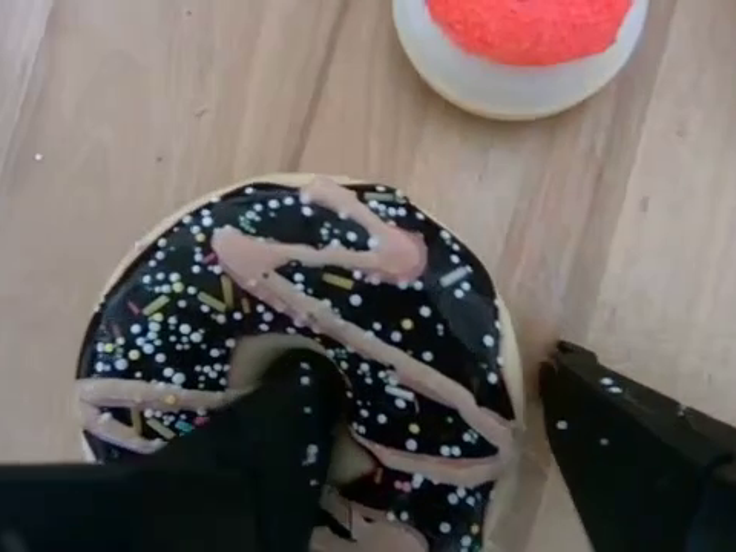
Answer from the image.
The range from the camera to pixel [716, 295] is 3 inches.
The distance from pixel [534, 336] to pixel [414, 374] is 1 inch.
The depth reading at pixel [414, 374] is 3 inches.
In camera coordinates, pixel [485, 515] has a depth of 3 inches.
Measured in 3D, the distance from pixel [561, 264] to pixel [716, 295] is 1 inch.
